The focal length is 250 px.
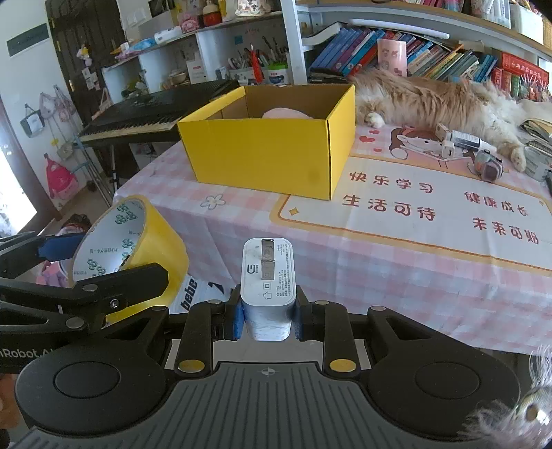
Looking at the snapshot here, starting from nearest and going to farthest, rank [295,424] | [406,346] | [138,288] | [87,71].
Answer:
[295,424] → [406,346] → [138,288] → [87,71]

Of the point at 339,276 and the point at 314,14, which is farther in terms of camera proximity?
the point at 314,14

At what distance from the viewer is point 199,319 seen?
80 mm

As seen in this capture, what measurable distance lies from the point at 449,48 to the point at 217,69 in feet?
2.894

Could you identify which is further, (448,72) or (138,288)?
(448,72)

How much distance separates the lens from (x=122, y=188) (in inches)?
19.19

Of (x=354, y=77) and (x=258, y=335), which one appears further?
(x=354, y=77)

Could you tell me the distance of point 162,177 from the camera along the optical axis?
1.583 feet

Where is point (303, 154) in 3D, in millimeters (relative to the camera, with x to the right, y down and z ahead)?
(46, -93, 310)

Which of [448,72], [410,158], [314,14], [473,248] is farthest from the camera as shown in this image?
[314,14]

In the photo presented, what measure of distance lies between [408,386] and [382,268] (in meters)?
0.248

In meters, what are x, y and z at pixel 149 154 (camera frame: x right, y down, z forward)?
(-0.695, -0.447, 1.384)

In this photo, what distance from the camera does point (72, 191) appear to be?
6.595ft

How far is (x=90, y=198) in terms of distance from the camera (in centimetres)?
200.2

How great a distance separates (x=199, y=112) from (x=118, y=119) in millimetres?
846

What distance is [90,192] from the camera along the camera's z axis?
2090mm

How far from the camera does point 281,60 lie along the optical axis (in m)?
0.838

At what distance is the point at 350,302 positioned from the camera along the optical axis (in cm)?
34.3

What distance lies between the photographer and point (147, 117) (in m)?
0.832

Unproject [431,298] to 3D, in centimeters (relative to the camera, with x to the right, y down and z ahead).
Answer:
(20.2, 8.4, 26.1)

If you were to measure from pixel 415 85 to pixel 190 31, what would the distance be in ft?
2.775

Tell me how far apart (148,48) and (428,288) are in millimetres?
1348

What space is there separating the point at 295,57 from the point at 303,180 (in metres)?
0.561
